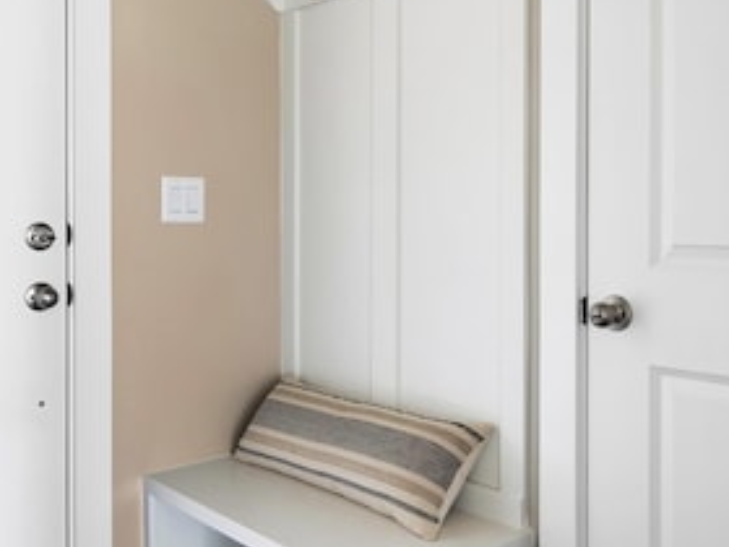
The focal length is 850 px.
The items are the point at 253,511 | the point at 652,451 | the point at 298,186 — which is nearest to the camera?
the point at 652,451

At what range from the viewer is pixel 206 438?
203 cm

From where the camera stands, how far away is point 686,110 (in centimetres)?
134

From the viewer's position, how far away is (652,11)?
137cm

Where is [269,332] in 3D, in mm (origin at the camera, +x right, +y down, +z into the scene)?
(-237, 144, 2149)

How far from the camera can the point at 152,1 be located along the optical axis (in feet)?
6.12

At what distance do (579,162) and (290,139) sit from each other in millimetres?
851

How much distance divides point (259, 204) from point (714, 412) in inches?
46.4

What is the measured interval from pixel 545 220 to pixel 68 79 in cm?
103

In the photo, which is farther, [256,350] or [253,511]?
[256,350]

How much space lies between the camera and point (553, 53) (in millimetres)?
1487

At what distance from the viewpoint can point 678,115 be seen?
4.42ft

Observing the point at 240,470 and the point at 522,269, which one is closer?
the point at 522,269

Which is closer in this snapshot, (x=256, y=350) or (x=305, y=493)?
(x=305, y=493)

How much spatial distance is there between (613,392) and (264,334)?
96 cm

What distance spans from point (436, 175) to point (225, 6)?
69cm

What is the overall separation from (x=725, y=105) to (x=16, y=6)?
4.49ft

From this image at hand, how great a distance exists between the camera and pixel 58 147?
1787 mm

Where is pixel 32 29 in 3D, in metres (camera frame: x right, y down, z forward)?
(-0.68, -0.50, 1.74)

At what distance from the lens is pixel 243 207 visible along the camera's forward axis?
2.07 meters

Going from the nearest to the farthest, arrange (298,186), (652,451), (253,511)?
(652,451), (253,511), (298,186)

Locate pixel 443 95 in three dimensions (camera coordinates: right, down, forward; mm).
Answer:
(163, -366, 1710)

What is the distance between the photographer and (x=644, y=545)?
143 cm
